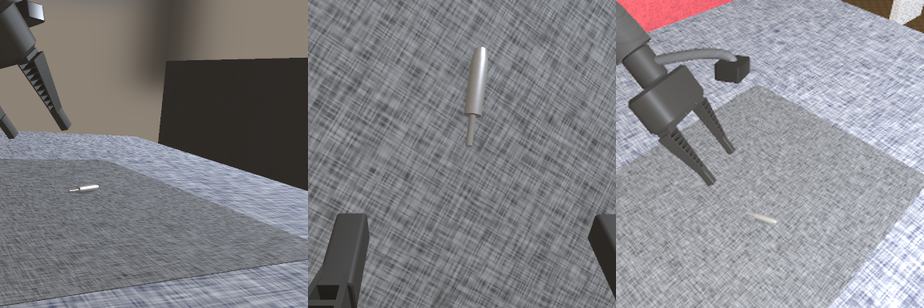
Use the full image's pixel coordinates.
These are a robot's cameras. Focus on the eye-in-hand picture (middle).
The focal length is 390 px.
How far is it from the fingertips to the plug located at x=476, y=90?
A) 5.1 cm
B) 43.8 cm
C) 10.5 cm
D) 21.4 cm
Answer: C
